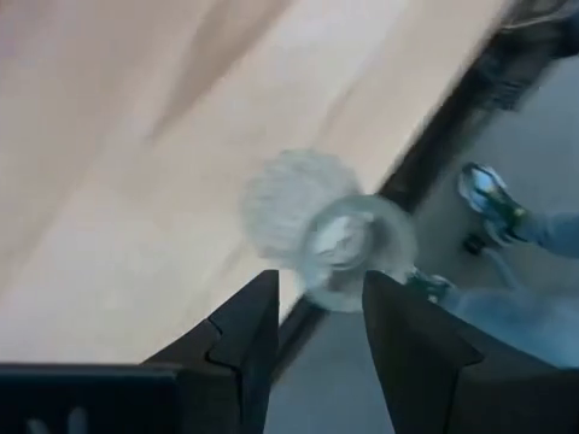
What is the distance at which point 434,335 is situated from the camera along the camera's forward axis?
6.8 centimetres

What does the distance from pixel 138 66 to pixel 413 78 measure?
15.3 cm

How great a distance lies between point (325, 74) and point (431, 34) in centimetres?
6.7

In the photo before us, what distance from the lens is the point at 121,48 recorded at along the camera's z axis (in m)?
0.198

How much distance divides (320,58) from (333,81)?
0.014m

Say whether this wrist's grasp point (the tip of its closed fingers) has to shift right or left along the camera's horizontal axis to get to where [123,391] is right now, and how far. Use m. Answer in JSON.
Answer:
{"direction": "left", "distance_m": 0.025}

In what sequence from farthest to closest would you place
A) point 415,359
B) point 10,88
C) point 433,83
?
point 433,83
point 10,88
point 415,359

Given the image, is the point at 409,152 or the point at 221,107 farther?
the point at 409,152

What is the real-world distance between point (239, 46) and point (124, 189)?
0.099 meters

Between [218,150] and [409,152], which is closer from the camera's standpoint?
[218,150]

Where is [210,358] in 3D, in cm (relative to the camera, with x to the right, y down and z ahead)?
(-1.2, 2.2, 6.0)

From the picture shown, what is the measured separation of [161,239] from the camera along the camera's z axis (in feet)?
0.725

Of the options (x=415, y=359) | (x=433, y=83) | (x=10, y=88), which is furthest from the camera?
(x=433, y=83)

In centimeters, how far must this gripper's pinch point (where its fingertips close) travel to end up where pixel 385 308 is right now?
2.5

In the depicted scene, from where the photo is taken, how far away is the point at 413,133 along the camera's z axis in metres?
0.235

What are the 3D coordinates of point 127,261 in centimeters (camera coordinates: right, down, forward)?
(-9.1, 2.5, 22.0)

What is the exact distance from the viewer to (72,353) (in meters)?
0.225

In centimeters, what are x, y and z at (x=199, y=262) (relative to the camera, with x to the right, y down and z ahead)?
(-5.2, 2.6, 22.8)

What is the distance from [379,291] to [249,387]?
0.133 ft

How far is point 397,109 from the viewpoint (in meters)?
0.230

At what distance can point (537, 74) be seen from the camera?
0.195m

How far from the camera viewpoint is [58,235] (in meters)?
0.211

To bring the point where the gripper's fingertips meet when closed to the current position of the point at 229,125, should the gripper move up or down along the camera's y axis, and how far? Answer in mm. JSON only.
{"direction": "up", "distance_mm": 70}

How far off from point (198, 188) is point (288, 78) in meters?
0.079

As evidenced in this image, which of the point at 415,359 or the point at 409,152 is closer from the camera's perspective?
the point at 415,359

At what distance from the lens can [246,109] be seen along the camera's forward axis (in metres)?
0.215

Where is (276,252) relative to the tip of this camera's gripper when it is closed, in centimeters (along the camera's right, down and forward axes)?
(-1.8, 0.1, 12.5)
